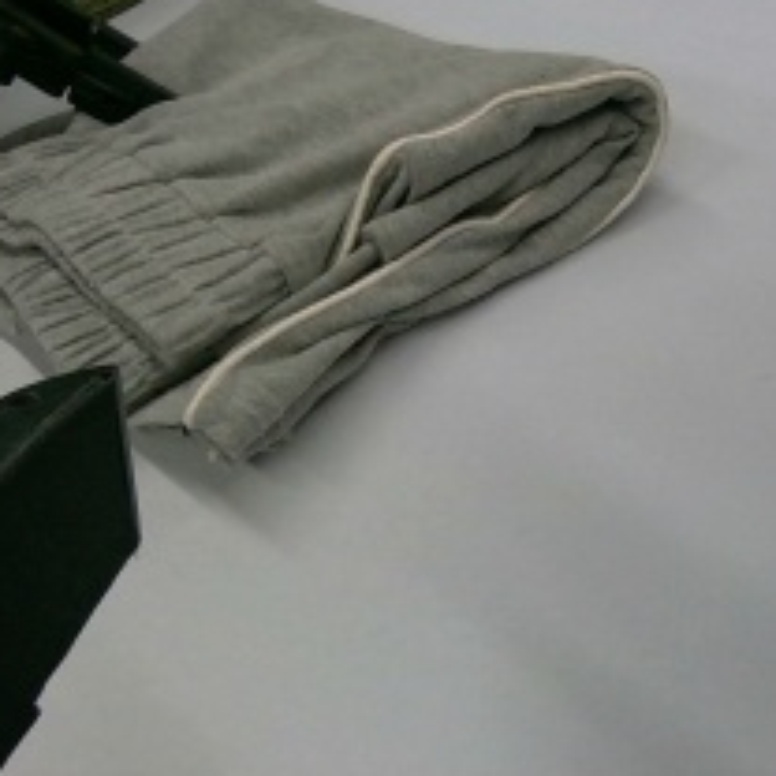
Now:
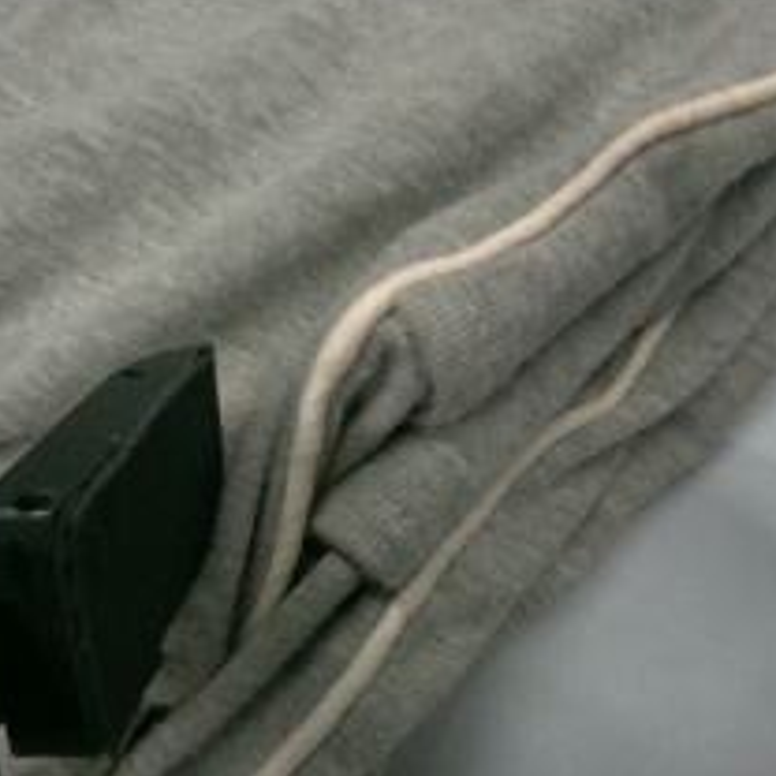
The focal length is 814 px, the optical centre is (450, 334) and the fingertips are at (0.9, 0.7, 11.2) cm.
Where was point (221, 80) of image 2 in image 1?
[357, 95]
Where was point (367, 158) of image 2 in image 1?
[410, 122]
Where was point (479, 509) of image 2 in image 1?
[428, 242]
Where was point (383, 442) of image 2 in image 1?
[393, 206]
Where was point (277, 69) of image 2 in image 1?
[381, 94]
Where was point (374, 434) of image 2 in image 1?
[390, 201]
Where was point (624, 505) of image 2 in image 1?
[498, 273]
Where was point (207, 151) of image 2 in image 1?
[346, 120]
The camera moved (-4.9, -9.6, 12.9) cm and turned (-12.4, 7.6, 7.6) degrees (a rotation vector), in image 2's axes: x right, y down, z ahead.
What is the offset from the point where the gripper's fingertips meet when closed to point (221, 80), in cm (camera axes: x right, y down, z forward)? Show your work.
Same point in image 1: (357, 95)
Lens distortion: small
With the camera's turn undone = (357, 95) rotated by (12.4, -7.6, -7.6) degrees = (183, -98)
Shift in y = -98 - 80 = -178 px
Pixels from centre = -98 - 334 = -432 px
Depth = (focal length × move down - pixels from centre × move ahead) / shift = (814 × (-9.6) - (-432) × 12.9) / (-178) = (-7814.4 - (-5572.8)) / (-178) = -2241.6 / (-178) = 12.6 cm
Right of the camera = (x - centre x) × depth / focal length = (221 - 450) × 12.6 / 814 = -3.5 cm
Down from the camera = (y - centre y) × depth / focal length = (80 - 334) × 12.6 / 814 = -3.9 cm
From the fingertips = (right, down, depth) - fingertips = (-3.5, -3.9, 12.6) - (0.9, 0.7, 11.2) = (-4.4, -4.6, 1.4) cm
Is that point where the fingertips would close? no
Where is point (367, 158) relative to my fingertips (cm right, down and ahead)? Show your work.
Same point in image 1: (410, 122)
Lens distortion: small
With the camera's turn undone = (410, 122) rotated by (12.4, -7.6, -7.6) degrees = (249, -71)
Shift in y = -71 - 158 = -229 px
Pixels from centre = -71 - 334 = -405 px
Depth = (focal length × move down - pixels from centre × move ahead) / shift = (814 × (-9.6) - (-405) × 12.9) / (-229) = (-7814.4 - (-5224.5)) / (-229) = -2589.9 / (-229) = 11.3 cm
Right of the camera = (x - centre x) × depth / focal length = (367 - 450) × 11.3 / 814 = -1.2 cm
Down from the camera = (y - centre y) × depth / focal length = (158 - 334) × 11.3 / 814 = -2.4 cm
From the fingertips = (right, down, depth) - fingertips = (-1.2, -2.4, 11.3) - (0.9, 0.7, 11.2) = (-2.1, -3.1, 0.1) cm
Is that point where the fingertips would close? no
